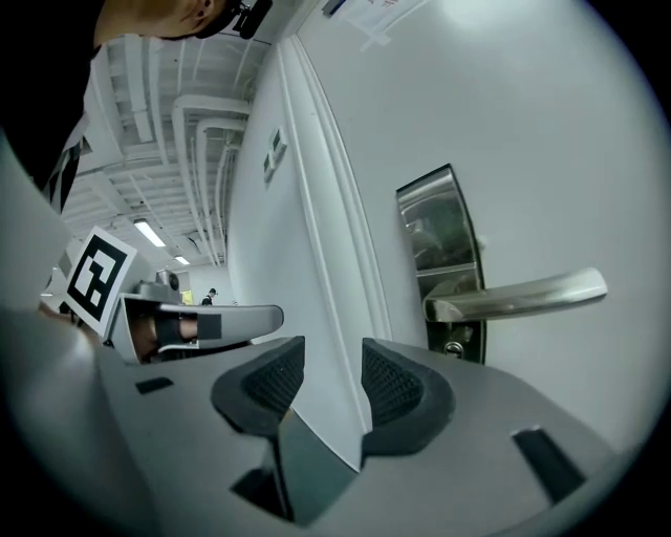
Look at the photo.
closest to cam between the spot at (455, 325) and the spot at (300, 119)? Use a full sentence. -> Of the spot at (455, 325) and the spot at (300, 119), the lower depth value goes to the spot at (455, 325).
closest to cam between the spot at (373, 223) and the spot at (223, 231)? Use a full sentence. -> Of the spot at (373, 223) and the spot at (223, 231), the lower depth value goes to the spot at (373, 223).
closest to cam between the spot at (438, 209) and the spot at (362, 281)? Use a full sentence. -> Of the spot at (438, 209) and the spot at (362, 281), the lower depth value goes to the spot at (438, 209).
